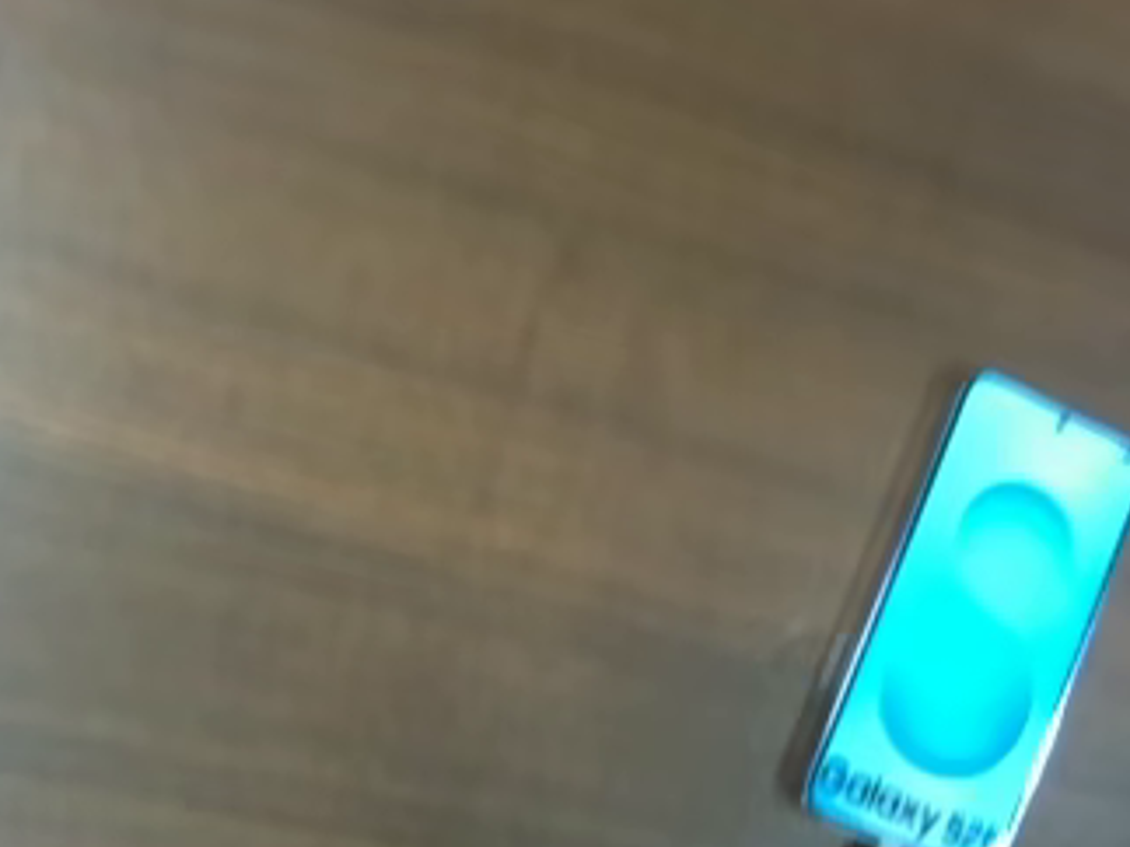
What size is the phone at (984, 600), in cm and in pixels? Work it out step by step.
Actual size ≈ 14.6 cm
Endpoints: (887, 846), (1062, 407)
Apparent size = sqrt((1062 - 887)^2 + (846 - 407)^2) = 473 px
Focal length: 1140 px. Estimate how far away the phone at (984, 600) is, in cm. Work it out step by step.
Depth = focal length * actual size / apparent size = 1140 * 14.6 / 473 = 35.2 cm
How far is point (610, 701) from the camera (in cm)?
33.6
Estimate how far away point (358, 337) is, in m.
0.323
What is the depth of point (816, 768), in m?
0.341
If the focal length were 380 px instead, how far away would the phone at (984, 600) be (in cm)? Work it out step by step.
Depth = focal length * actual size / apparent size = 380 * 14.6 / 473 = 11.7 cm
